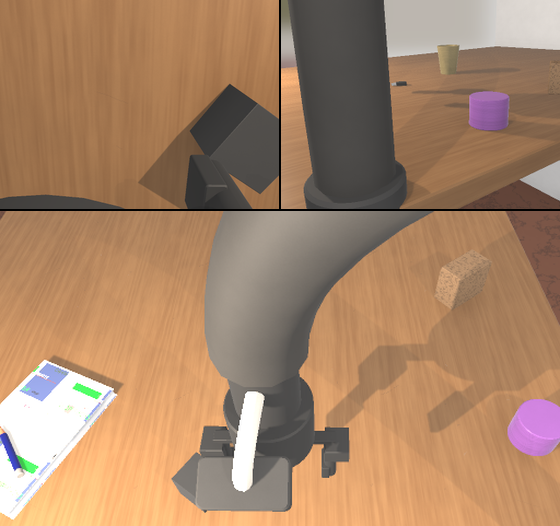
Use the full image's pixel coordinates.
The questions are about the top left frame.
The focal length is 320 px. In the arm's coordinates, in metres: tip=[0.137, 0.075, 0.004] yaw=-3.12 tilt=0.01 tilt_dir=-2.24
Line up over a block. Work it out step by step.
Block: at (243, 138)
Where the gripper would land: (88, 100)
Offset right in the image ≈ 0.093 m
Offset up in the image ≈ -0.009 m
Image right, in the arm's axes = (cos(yaw), sin(yaw)) = (cos(-3.12), sin(-3.12)) = (-1.000, -0.022)
Image up, in the arm's axes = (-sin(yaw), cos(yaw)) = (0.022, -1.000)
Move = offset right × image right + offset up × image up = 0.093 × (-1.000, -0.022) + (-0.009) × (0.022, -1.000) = (-0.093, 0.007) m
Goal = tip + move = (0.137, 0.075) + (-0.093, 0.007) = (0.044, 0.082) m
Distance to move = √((-0.093)² + 0.007²) = 0.093 m
Lined up before the move (within 0.02 m)? 0.093 ≥ 0.02, so no
